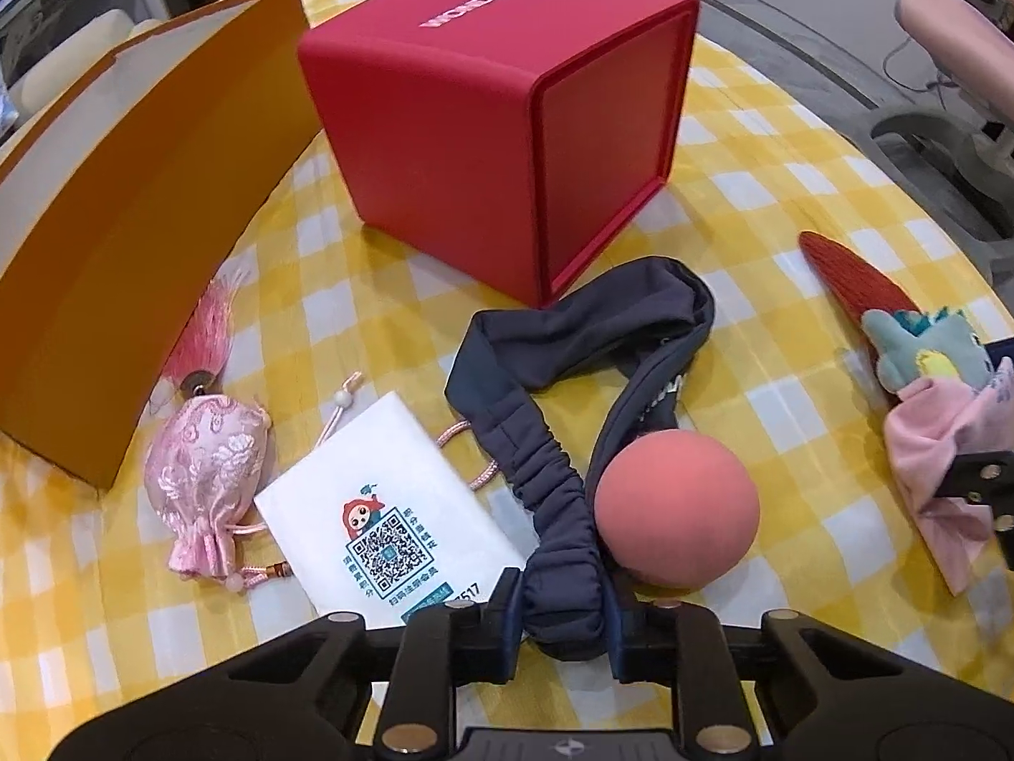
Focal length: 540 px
Q1. Estimate the pink ball's real width, not how big it looks in the image. Measure in cm.
A1. 4.8 cm wide.

Q2. Looking at this photo, what's the depth of the pink ball in cm?
A2. It's roughly 14.7 cm from the lens.

Q3. How far off is the red cube box from whoever took this picture in cm?
A3. About 13.4 cm.

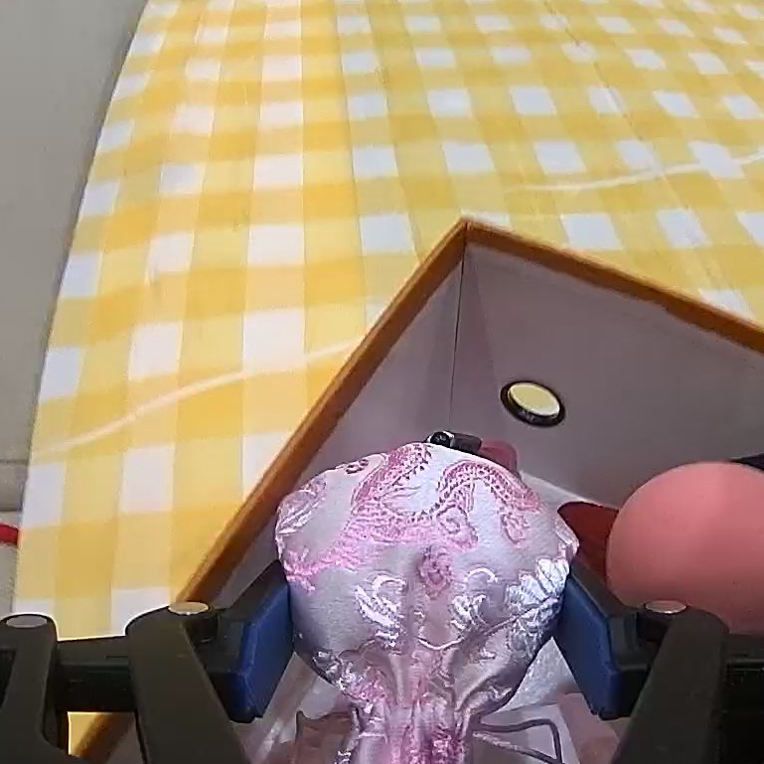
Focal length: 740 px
Q4. Estimate the pink satin pouch's real width, not how big it looks in the image. Measure in cm.
A4. 4.7 cm wide.

Q5. Looking at this photo, what's the depth of the yellow checked cloth in cm?
A5. It's roughly 41.5 cm from the lens.

Q6. How far off is the pink satin pouch from whoever took this picture in cm?
A6. About 12.0 cm.

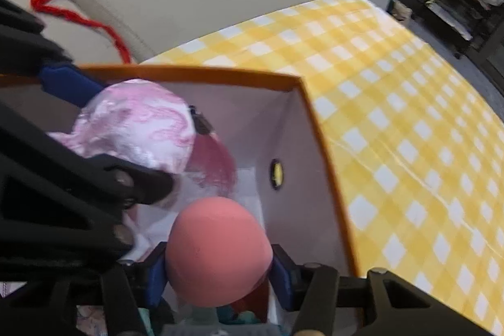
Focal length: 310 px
Q7. Estimate the round pink sponge ball's real width, not how big it looks in the image. Measure in cm.
A7. 4.6 cm wide.

Q8. Looking at this photo, what's the depth of the round pink sponge ball in cm?
A8. It's roughly 12.1 cm from the lens.

